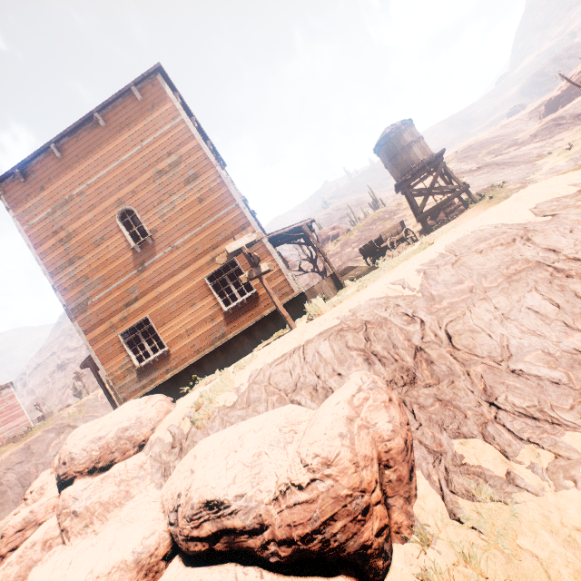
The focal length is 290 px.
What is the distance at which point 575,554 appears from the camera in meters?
2.36

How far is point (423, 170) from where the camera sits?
51.9 feet

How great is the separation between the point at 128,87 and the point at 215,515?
1398 centimetres

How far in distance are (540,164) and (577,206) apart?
3176 centimetres

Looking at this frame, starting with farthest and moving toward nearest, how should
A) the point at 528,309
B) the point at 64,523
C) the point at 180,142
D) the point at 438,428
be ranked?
the point at 180,142
the point at 64,523
the point at 528,309
the point at 438,428

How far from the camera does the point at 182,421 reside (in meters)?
5.94

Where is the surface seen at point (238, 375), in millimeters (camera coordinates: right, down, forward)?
(-1102, 1792, 6133)

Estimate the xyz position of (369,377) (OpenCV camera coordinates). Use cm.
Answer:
(114, 126, 421)

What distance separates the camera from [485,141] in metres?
54.1

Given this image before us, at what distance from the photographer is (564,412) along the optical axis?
10.5 feet

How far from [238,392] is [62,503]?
11.6 feet

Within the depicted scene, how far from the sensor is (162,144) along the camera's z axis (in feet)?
36.7

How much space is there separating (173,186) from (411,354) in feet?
34.3

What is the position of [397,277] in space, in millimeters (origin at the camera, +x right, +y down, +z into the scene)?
(2035, -251, 5543)

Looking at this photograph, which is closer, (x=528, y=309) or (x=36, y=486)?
(x=528, y=309)

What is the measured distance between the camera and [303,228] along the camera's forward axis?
13.5 metres

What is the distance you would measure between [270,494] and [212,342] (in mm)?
7893

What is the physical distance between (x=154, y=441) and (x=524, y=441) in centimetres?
632

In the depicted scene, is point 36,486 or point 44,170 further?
point 44,170

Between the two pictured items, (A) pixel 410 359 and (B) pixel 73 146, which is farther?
(B) pixel 73 146

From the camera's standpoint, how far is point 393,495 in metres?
3.27

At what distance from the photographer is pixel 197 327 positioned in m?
10.9

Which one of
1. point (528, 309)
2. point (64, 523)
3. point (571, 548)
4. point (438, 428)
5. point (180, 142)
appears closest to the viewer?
point (571, 548)
